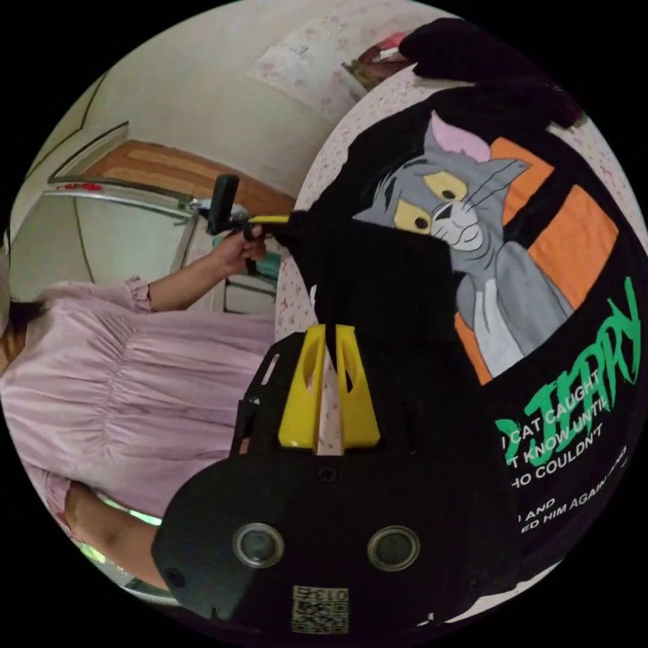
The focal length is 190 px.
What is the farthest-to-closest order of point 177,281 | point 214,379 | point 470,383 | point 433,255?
point 177,281
point 214,379
point 433,255
point 470,383

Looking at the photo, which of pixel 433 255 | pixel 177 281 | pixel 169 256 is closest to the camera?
pixel 433 255

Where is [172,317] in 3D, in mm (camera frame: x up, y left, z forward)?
(19, 286, 287)

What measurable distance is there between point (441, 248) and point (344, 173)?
262mm

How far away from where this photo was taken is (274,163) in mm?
1333

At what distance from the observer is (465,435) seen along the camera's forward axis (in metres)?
0.12

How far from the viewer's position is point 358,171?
26.0cm

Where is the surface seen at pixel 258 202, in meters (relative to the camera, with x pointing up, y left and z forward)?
(1.069, 0.563, 1.343)

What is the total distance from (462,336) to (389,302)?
0.08 m

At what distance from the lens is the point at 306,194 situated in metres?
0.38

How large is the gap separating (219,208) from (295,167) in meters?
1.72

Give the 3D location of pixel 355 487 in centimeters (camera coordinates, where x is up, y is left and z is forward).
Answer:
(-4.4, -0.9, 4.0)

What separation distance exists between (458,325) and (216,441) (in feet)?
1.02

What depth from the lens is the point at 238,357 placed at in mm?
302

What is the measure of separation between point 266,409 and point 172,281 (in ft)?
1.46

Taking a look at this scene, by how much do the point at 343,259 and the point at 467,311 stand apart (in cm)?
16.9

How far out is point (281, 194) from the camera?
1621 mm

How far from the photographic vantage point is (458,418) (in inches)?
4.94

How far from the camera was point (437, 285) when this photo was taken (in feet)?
0.52

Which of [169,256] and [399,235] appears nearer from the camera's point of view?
[399,235]

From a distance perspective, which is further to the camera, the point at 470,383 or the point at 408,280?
the point at 408,280

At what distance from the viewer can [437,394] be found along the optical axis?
0.473 feet
